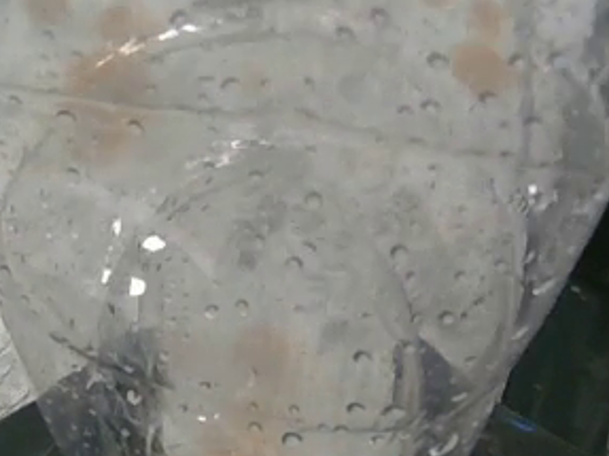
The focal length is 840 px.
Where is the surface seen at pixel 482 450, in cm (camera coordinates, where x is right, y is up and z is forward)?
(2.0, -2.5, 9.3)

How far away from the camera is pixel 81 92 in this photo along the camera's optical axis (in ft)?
0.209

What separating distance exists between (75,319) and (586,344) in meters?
0.414

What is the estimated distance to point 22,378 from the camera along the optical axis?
32.3cm

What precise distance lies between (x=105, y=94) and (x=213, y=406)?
2.5 centimetres

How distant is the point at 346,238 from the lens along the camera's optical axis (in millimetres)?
61

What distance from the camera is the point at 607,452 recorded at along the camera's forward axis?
41.7cm

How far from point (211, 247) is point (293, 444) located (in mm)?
16

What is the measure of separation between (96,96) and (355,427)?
32 mm

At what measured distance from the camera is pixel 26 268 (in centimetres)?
6.1

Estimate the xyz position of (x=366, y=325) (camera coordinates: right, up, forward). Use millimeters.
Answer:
(4, -7, 61)

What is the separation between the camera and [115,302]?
0.060 m

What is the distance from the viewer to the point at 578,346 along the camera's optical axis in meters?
0.434

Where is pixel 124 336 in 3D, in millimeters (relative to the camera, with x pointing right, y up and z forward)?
(-13, -8, 60)

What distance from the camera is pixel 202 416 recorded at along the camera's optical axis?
0.060m

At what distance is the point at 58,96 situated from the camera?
0.210ft
